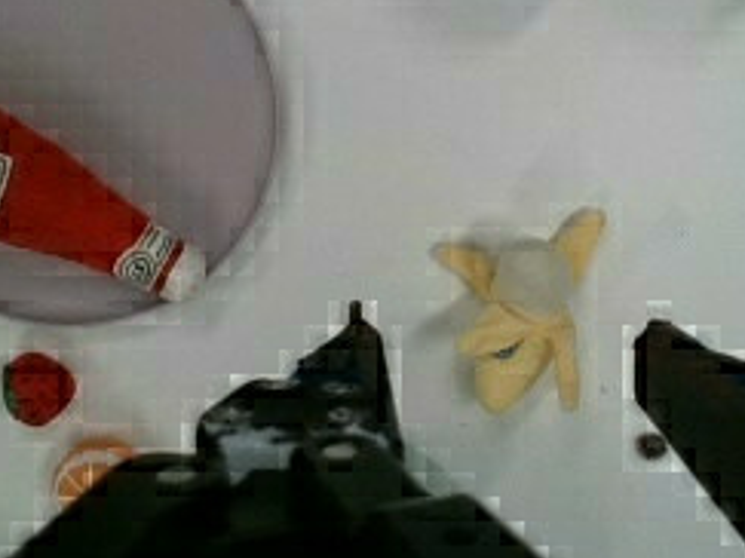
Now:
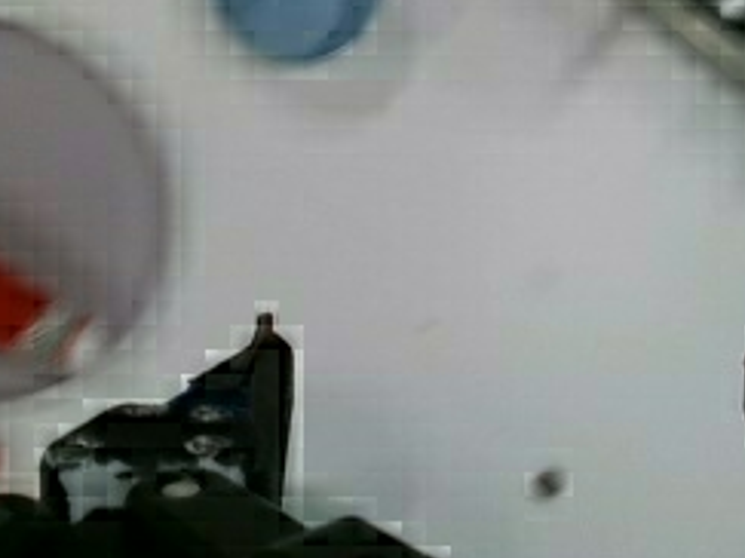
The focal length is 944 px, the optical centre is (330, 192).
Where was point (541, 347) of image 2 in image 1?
hidden
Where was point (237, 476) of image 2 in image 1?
on the gripper
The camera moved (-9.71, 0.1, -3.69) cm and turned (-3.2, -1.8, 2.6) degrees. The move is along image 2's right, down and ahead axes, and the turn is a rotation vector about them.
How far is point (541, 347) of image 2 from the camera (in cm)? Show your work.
Match in image 1: hidden, so can't triangulate
Depth by eye ≈ 59.8 cm
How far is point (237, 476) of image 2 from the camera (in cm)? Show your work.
Match in image 1: it moves with the camera, so can't triangulate
Depth by eye ≈ 10.9 cm
